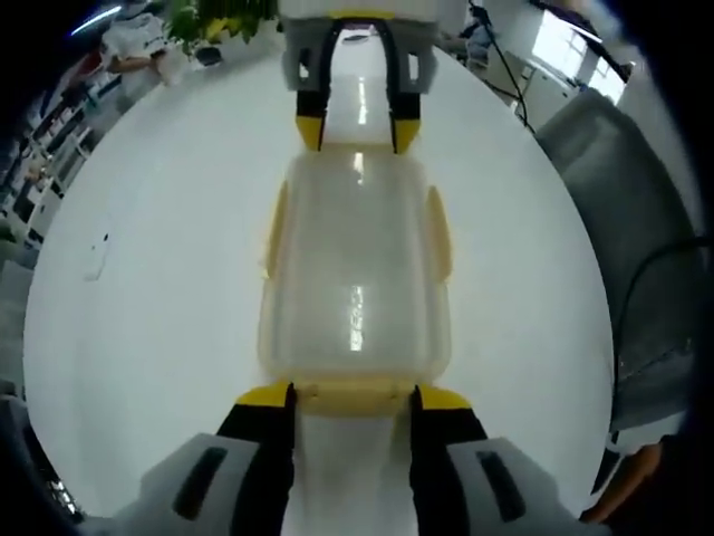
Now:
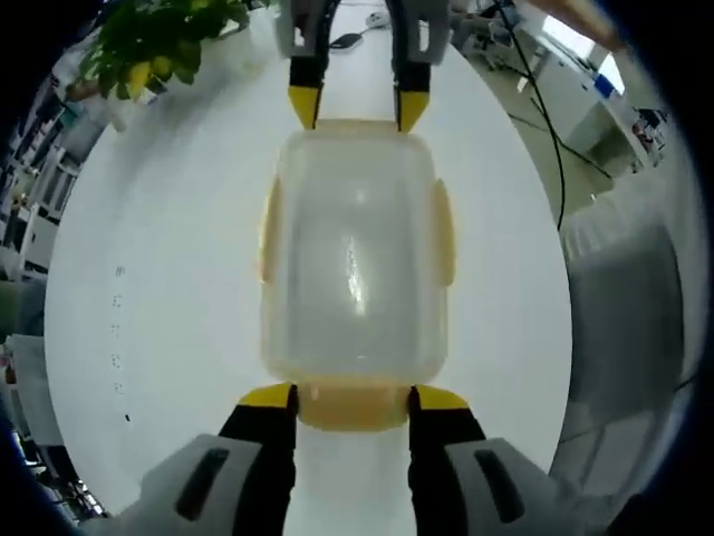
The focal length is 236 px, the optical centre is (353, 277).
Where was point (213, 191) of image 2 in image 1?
[264, 84]
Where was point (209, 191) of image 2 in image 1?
[261, 85]
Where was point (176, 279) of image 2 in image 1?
[224, 116]
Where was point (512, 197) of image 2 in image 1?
[475, 95]
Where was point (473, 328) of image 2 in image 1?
[459, 129]
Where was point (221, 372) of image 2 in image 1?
[246, 145]
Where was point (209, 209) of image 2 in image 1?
[260, 89]
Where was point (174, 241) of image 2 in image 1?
[227, 104]
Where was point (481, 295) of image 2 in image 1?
[460, 119]
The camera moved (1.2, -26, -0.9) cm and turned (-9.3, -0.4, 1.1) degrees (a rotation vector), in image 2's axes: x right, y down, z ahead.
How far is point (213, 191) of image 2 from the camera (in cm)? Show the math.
In image 1: (264, 84)
Lens distortion: too large to triangulate
Depth by eye ≈ 23.1 cm
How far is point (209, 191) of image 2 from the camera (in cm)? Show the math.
In image 1: (261, 85)
Lens distortion: too large to triangulate
Depth by eye ≈ 23.1 cm
